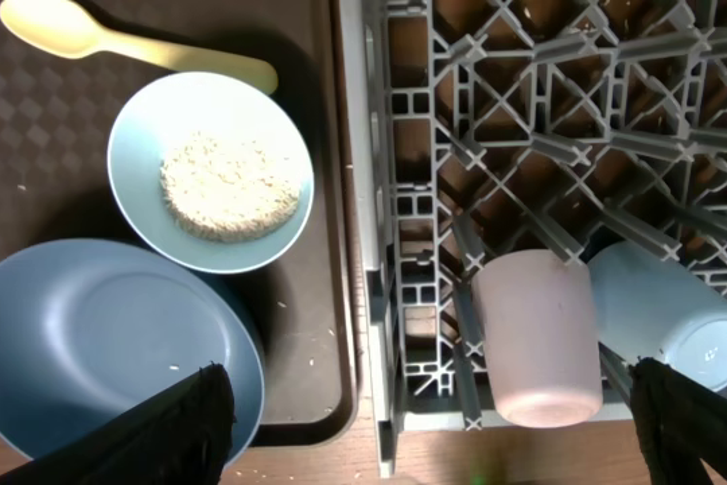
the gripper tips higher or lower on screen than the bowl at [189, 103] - lower
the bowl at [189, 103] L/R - left
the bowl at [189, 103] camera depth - 0.26 meters
